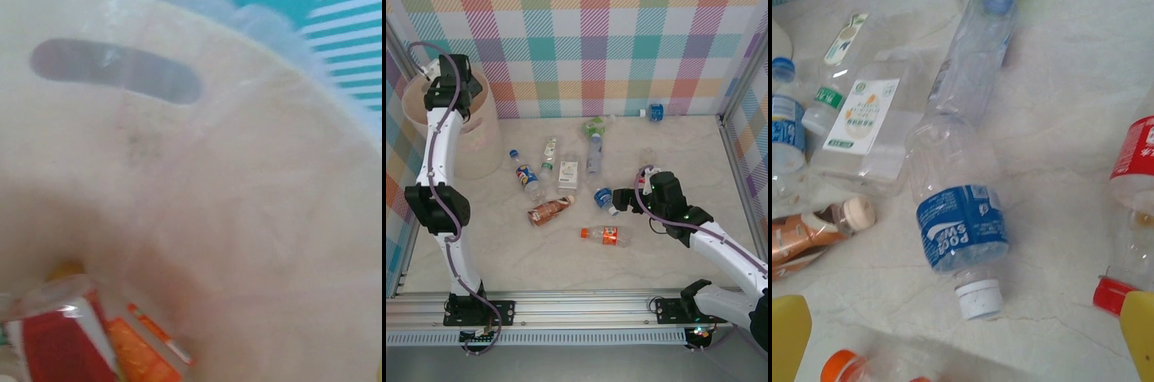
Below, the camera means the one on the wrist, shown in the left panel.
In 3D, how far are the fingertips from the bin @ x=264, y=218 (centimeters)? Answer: ~15.9 centimeters
